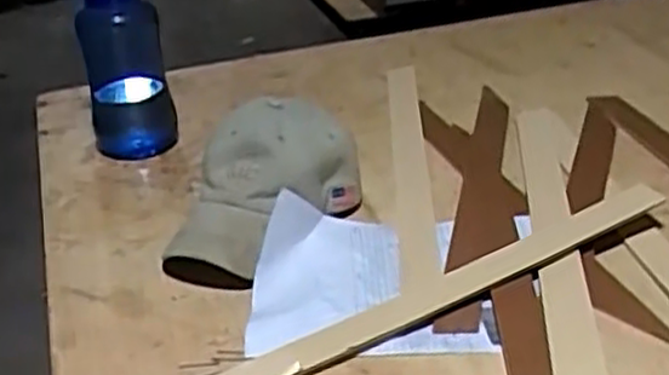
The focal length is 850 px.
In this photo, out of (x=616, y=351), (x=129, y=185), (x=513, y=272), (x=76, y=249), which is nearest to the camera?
(x=616, y=351)

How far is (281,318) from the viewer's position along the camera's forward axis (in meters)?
0.776

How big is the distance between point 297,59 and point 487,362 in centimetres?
68.2

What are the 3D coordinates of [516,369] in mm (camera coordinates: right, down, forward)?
(151, 151, 716)

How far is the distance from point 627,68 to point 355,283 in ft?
1.959

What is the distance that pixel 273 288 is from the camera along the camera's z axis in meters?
0.812

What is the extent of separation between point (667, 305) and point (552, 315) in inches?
4.37

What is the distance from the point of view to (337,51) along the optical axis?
1.356 meters

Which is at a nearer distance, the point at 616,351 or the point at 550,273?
the point at 616,351

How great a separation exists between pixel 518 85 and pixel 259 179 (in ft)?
1.660

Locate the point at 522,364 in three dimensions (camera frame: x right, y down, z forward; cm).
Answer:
(15.6, 14.8, 71.8)

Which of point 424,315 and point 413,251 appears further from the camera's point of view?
point 413,251

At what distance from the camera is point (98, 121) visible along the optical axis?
3.402 ft

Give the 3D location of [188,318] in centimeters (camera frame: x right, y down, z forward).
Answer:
(-13.8, 12.4, 79.7)

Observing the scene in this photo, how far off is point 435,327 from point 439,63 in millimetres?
603

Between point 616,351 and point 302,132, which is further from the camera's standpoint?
point 302,132

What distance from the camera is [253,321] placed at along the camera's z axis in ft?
2.557

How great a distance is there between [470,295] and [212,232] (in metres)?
0.256

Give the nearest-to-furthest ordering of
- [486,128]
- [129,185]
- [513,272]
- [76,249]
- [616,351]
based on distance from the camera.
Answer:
[616,351]
[513,272]
[76,249]
[129,185]
[486,128]

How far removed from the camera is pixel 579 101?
3.788 ft

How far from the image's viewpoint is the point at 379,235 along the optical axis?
2.957 ft

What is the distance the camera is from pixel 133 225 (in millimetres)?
926

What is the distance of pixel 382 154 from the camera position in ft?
3.571
